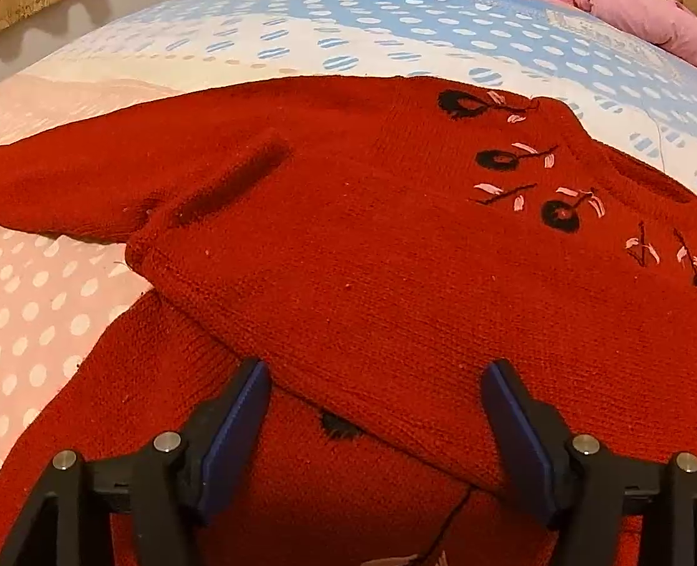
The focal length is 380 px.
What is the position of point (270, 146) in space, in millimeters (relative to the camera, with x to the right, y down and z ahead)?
(-39, -67, 179)

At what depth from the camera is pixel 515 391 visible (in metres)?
0.088

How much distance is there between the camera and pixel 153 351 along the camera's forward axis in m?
0.116

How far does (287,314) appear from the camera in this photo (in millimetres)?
123

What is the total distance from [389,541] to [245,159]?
0.537 feet

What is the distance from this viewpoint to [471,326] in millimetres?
120

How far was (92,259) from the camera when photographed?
15.0 cm

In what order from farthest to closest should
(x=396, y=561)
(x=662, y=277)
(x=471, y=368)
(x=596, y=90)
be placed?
(x=596, y=90), (x=662, y=277), (x=471, y=368), (x=396, y=561)

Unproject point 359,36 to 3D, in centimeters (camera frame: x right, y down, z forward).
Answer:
(0.8, -25.7, 34.3)

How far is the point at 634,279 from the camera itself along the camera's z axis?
133mm

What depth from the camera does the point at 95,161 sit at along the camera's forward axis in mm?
193

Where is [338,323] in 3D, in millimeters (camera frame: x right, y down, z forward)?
(-3, 13, 121)

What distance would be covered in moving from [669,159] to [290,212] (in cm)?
29.7

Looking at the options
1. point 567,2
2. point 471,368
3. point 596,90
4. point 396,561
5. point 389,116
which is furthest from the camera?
point 567,2

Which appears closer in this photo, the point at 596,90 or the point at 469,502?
the point at 469,502

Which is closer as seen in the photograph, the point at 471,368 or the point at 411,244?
the point at 471,368

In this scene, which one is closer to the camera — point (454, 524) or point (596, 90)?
point (454, 524)

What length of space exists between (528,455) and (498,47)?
1.447 feet

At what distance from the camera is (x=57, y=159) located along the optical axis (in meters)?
0.203

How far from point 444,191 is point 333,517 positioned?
139mm

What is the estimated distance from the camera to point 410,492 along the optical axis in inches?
3.53

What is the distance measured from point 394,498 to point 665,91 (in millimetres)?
598

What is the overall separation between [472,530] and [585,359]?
6.8cm
